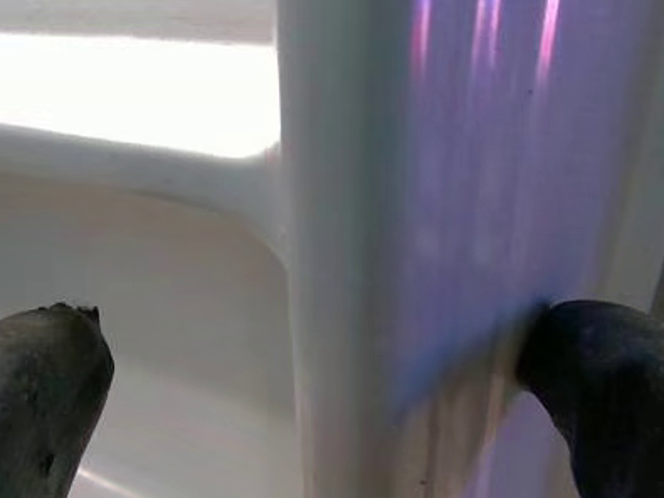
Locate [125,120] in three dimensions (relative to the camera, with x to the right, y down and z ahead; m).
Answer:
(-0.032, -0.019, 0.100)

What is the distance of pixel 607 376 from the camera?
0.084 m

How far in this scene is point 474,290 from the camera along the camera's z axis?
3.49 inches

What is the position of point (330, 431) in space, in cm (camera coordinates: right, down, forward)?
(0.0, 2.4, 8.7)

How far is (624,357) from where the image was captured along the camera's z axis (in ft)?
0.270

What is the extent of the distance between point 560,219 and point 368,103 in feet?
0.157

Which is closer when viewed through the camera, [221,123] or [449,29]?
[449,29]

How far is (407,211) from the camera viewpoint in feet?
0.240

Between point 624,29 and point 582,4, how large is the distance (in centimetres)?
1.4

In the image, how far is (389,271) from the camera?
76mm

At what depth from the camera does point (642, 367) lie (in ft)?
0.259

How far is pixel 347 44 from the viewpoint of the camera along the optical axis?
0.065 metres

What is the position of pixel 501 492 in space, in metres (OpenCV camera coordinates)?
(0.030, 0.044, 0.123)

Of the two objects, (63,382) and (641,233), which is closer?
(63,382)

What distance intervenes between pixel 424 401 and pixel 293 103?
43 mm

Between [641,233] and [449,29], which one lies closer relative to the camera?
[449,29]

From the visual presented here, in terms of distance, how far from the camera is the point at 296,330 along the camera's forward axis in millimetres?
83

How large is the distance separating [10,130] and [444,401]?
3.24 inches

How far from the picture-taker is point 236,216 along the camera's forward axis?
9.3cm

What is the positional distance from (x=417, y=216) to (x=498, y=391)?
0.043 metres

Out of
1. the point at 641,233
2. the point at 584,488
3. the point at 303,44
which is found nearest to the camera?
the point at 303,44

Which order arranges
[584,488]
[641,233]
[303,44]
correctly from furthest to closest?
[641,233], [584,488], [303,44]
